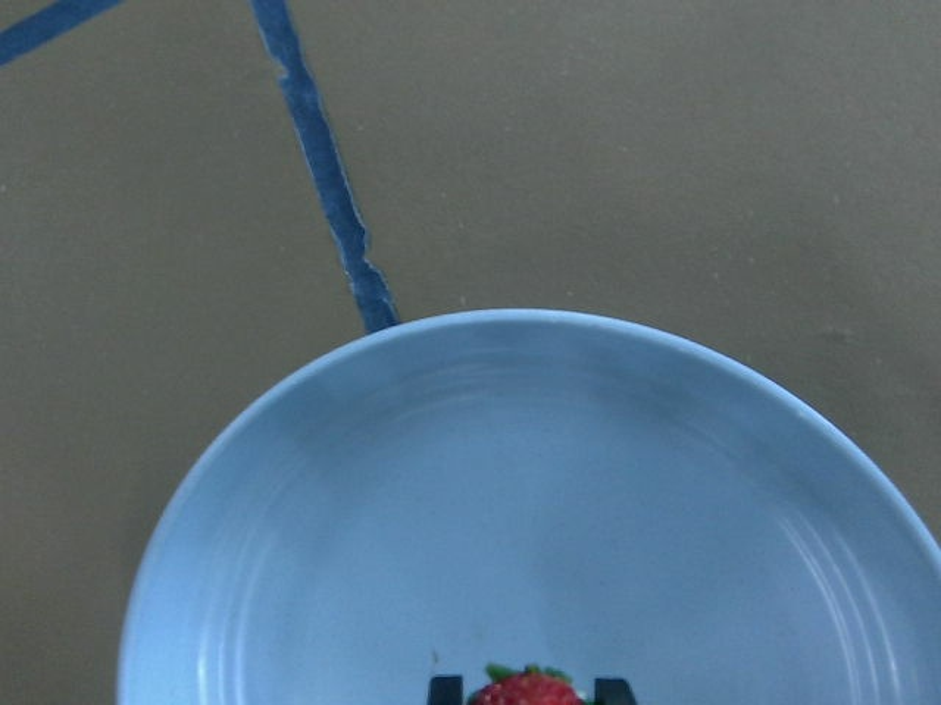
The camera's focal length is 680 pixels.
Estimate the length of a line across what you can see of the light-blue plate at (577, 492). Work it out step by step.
Real size ≈ 16.4 cm
Opposite edges: (169, 507), (909, 507)
Apparent size = 909 − 169 = 740 px
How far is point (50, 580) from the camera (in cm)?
20.4
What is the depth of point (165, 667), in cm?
17.1
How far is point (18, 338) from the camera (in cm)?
20.4
